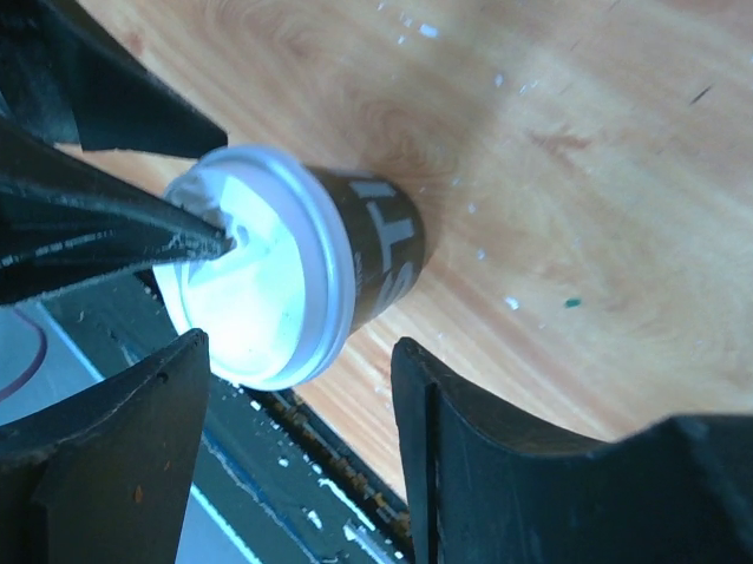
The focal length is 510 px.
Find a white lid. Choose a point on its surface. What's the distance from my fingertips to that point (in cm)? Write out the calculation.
Where the fingertips would meet: pixel (299, 341), depth ≈ 14.9 cm
White lid: pixel (267, 297), depth ≈ 17.2 cm
Ahead = object depth − fingertip depth = 17.2 − 14.9 = 2.3 cm
Right of the fingertips ≈ -1.2 cm
Down from the fingertips ≈ -1.2 cm
Distance = √(ahead² + right² + down²) = √(2.3² + (-1.2)² + (-1.2)²) = 2.9 cm
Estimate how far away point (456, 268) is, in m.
0.240
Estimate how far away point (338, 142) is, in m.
0.258
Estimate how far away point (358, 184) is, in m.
0.208
